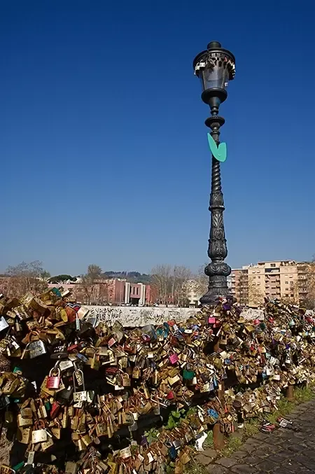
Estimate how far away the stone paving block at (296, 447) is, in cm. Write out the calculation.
Edge pixels: (288, 447), (306, 447)
Actual size ≈ 21.4 cm
Apparent size = 306 - 288 = 18 px
Focal length ≈ 370 px
Distance = focal length * actual size / apparent size = 370 * 21.4 / 18 = 439.9 cm
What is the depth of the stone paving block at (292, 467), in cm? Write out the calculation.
Edge pixels: (281, 469), (307, 469)
Actual size ≈ 27.1 cm
Apparent size = 307 - 281 = 26 px
Distance = focal length * actual size / apparent size = 370 * 27.1 / 26 = 385.7 cm
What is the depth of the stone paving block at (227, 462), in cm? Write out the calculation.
Edge pixels: (215, 462), (236, 463)
Actual size ≈ 21.6 cm
Apparent size = sqrt((236 - 215)^2 + (463 - 462)^2) = 21 px
Distance = focal length * actual size / apparent size = 370 * 21.6 / 21 = 380.6 cm
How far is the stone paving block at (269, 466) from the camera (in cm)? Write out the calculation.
Edge pixels: (258, 465), (278, 465)
Actual size ≈ 20.9 cm
Apparent size = 278 - 258 = 20 px
Distance = focal length * actual size / apparent size = 370 * 20.9 / 20 = 386.6 cm
